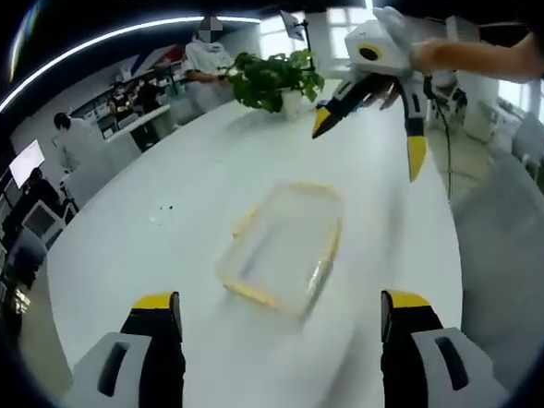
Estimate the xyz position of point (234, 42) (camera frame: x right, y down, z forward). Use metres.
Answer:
(-1.123, -4.502, 4.031)

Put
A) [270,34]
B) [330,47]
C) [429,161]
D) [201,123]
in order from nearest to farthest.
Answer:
[429,161]
[201,123]
[330,47]
[270,34]

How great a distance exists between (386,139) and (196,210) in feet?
1.825

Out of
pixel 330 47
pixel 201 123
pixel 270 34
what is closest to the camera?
pixel 201 123

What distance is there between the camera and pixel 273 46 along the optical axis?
3.784 metres

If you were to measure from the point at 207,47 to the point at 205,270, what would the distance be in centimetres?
169.0

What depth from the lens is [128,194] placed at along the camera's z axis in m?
0.534

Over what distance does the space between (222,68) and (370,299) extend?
1736mm

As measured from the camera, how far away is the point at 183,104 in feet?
8.743

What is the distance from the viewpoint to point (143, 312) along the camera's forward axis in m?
0.067

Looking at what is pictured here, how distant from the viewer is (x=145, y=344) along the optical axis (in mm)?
48

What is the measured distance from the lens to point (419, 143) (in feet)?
0.514

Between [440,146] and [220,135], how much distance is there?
2.805 m

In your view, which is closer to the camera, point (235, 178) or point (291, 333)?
point (291, 333)

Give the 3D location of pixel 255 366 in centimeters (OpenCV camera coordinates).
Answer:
(-2.2, 18.8, 16.9)

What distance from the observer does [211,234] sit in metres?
0.339

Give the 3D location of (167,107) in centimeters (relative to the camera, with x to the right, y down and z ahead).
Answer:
(-167.5, -151.9, 251.6)

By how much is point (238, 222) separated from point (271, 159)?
0.718ft

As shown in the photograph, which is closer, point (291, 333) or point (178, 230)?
point (291, 333)

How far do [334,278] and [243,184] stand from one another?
0.932 feet

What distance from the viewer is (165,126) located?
2.719 metres

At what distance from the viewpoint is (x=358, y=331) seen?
178 mm

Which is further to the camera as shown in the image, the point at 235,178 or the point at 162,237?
the point at 235,178
